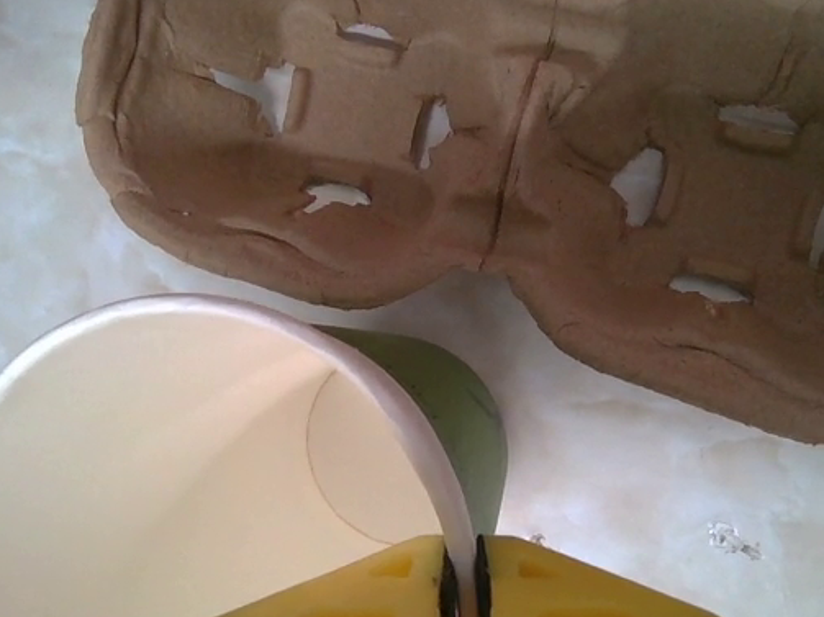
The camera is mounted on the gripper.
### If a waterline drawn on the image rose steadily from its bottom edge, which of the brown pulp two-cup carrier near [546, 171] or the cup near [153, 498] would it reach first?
the cup

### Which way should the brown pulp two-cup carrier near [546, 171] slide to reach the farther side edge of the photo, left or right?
left

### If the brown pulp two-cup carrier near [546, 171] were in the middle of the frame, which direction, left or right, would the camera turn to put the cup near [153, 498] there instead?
left

